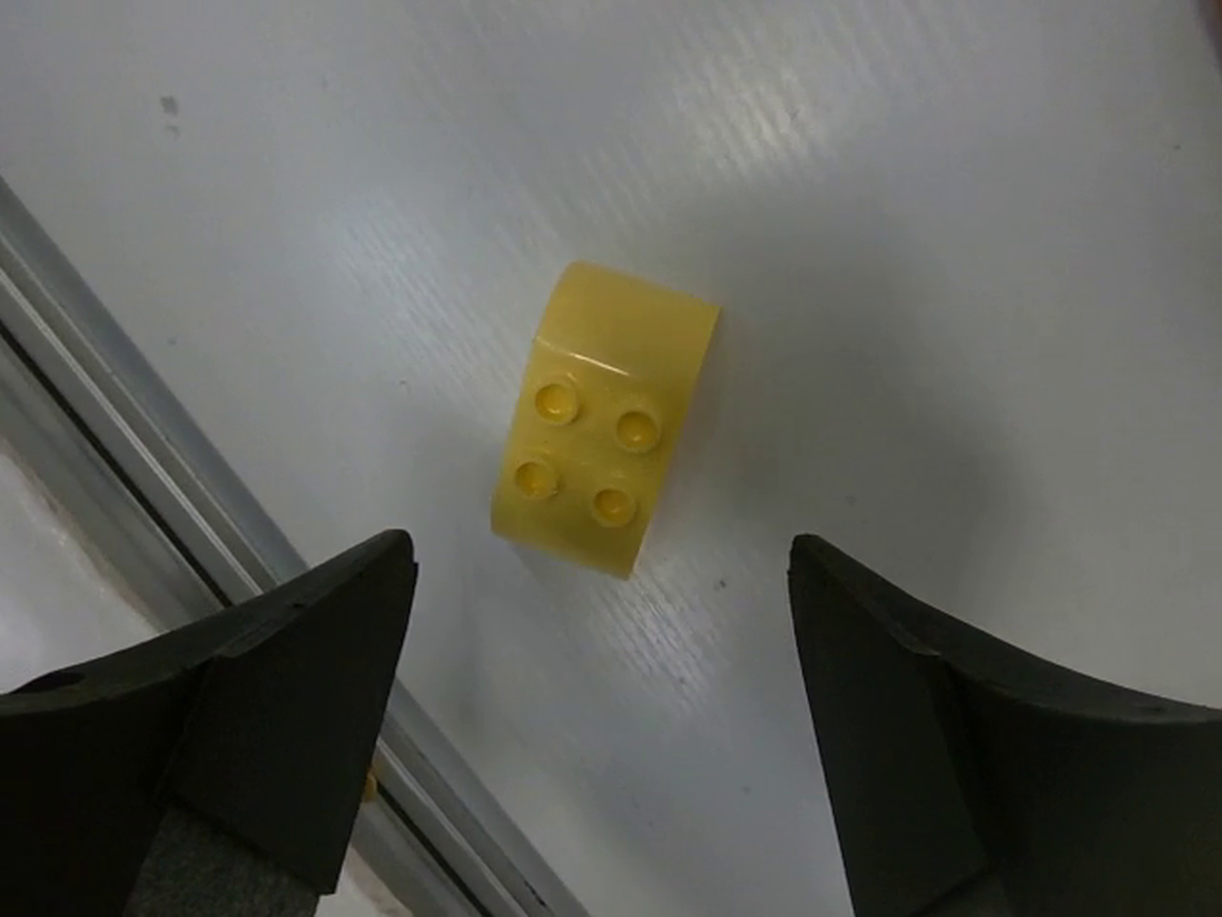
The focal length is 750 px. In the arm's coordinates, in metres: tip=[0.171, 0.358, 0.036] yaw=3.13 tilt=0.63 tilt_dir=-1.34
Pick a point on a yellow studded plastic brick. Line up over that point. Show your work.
Yellow studded plastic brick: at (602, 449)
Going straight down, the gripper lands at: (598, 549)
Error right in the picture: about 0.001 m
Error up in the picture: about 0.021 m
Picture right, in the arm's axes = (cos(yaw), sin(yaw)) = (cos(3.13), sin(3.13)) = (-1.000, 0.012)
Picture up, in the arm's axes = (-sin(yaw), cos(yaw)) = (-0.012, -1.000)
Move = error right * picture right + error up * picture up = 0.001 * (-1.000, 0.012) + 0.021 * (-0.012, -1.000) = (-0.001, -0.021) m
Target = tip + move = (0.171, 0.358) + (-0.001, -0.021) = (0.170, 0.337) m
Distance to move = sqrt((-0.001)^2 + (-0.021)^2) = 0.021 m
Lined up before the move (within 0.02 m)? 0.021 >= 0.02, so no
